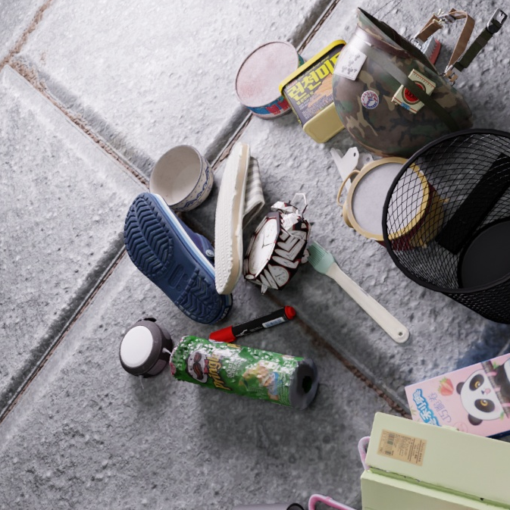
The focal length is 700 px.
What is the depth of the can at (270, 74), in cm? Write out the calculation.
Edges: (268, 42), (268, 118)
Real size across the view ≈ 13.2 cm
Size in the image = 118 − 42 = 76 px
Distance = focal length × real size ÷ size in the image = 700 × 13.2 ÷ 76 = 121.6 cm
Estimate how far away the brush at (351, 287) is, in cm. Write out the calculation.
Edges: (307, 246), (405, 341)
Real size across the view ≈ 19.4 cm
Size in the image = √((405 − 307)² + (341 − 246)²) = 136 px
Distance = focal length × real size ÷ size in the image = 700 × 19.4 ÷ 136 = 99.9 cm
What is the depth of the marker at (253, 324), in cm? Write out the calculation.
Edges: (212, 340), (295, 311)
Real size across the view ≈ 13.3 cm
Size in the image = √((295 − 212)² + (340 − 311)²) = 88 px
Distance = focal length × real size ÷ size in the image = 700 × 13.3 ÷ 88 = 105.8 cm
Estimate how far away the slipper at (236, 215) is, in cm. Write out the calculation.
Edges: (246, 143), (227, 294)
Real size across the view ≈ 24.0 cm
Size in the image = √((246 − 227)² + (294 − 143)²) = 152 px
Distance = focal length × real size ÷ size in the image = 700 × 24.0 ÷ 152 = 110.5 cm
